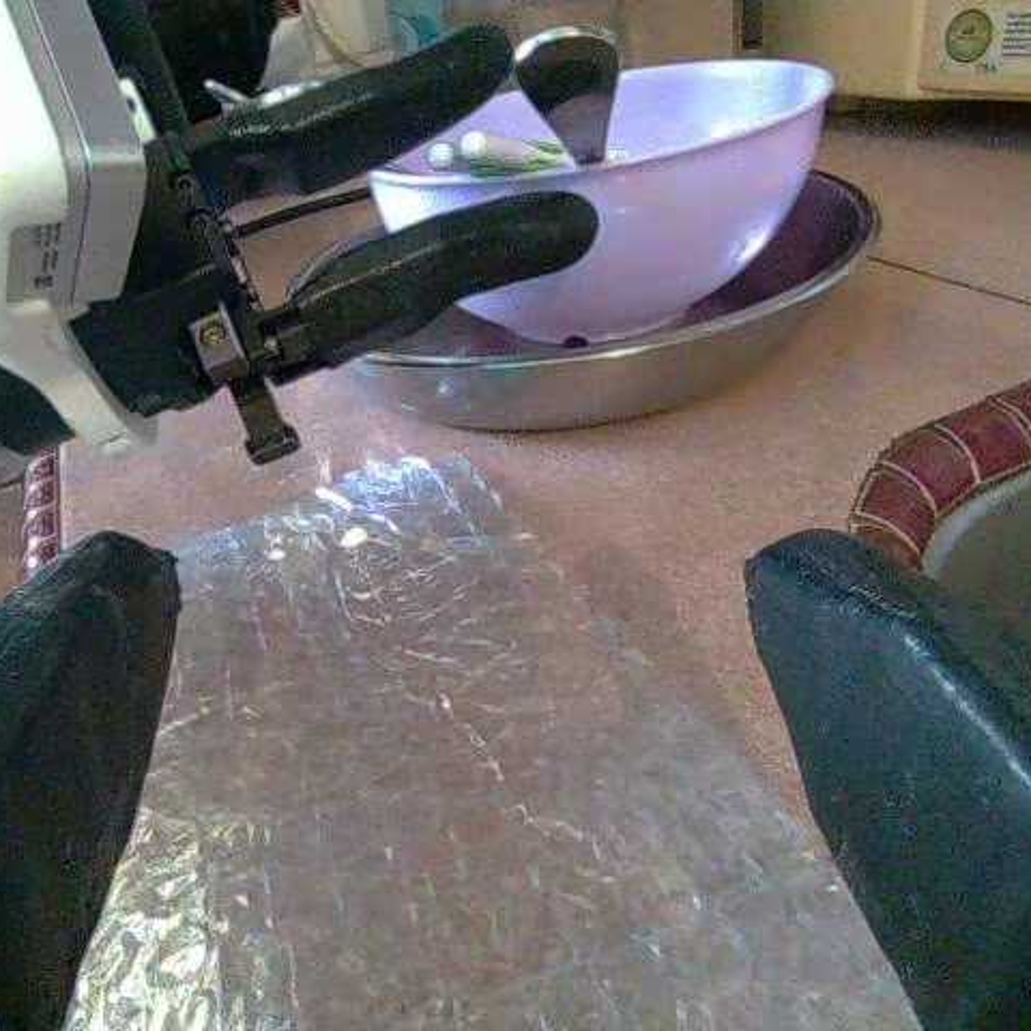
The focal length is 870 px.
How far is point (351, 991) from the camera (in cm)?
12.7
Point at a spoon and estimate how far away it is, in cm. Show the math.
Location: (565, 65)
Edges: (527, 95), (613, 95)
Apparent size = 613 - 527 = 86 px
Physical size ≈ 2.2 cm
Depth = focal length * physical size / apparent size = 870 * 2.2 / 86 = 22.3 cm
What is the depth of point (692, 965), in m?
0.119
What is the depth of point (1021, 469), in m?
0.205
